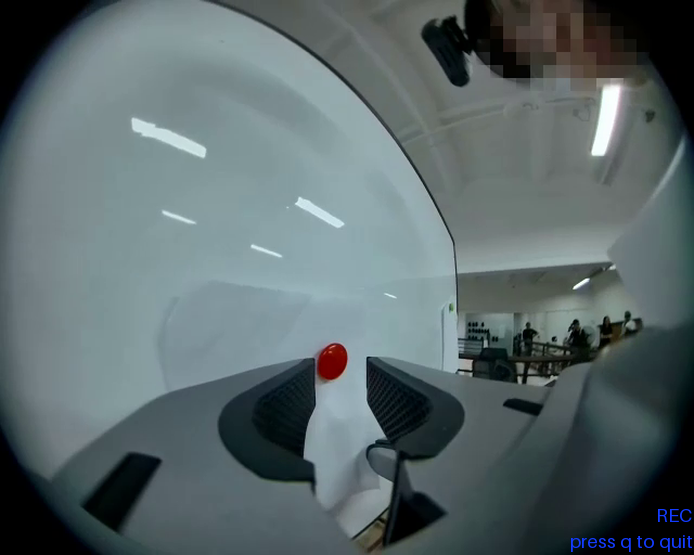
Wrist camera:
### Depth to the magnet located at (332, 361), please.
~119 millimeters

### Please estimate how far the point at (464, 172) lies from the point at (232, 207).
~3229 millimeters

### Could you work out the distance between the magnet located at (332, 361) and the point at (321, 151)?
~192 millimeters

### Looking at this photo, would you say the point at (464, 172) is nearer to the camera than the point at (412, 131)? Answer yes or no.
no

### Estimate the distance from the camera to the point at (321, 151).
~137 millimeters

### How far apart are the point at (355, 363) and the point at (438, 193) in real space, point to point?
~3206 millimeters

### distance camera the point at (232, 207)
~83 millimeters

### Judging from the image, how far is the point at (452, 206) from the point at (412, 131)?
~1679 millimeters

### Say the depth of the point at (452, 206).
~2642 millimeters

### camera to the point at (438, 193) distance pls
~2461 millimeters

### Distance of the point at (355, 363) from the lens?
~146 millimeters

